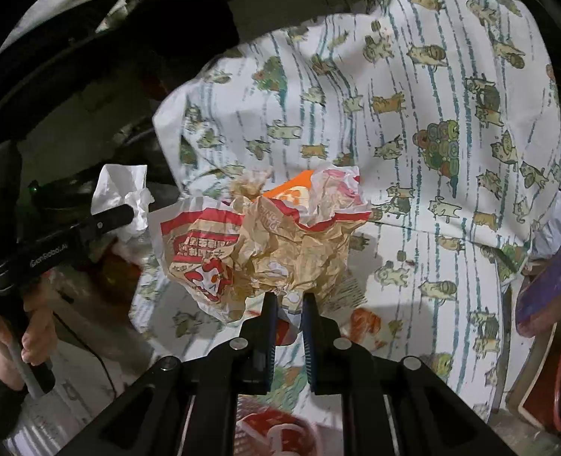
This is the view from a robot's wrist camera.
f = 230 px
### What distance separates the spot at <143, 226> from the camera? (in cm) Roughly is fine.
about 19 cm

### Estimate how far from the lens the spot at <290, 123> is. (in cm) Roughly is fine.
about 34 cm

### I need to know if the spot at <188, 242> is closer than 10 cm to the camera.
no

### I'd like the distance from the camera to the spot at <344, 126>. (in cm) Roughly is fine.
about 29 cm

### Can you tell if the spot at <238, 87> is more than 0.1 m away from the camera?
yes

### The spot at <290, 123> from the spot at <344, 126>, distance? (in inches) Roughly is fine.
about 3 in

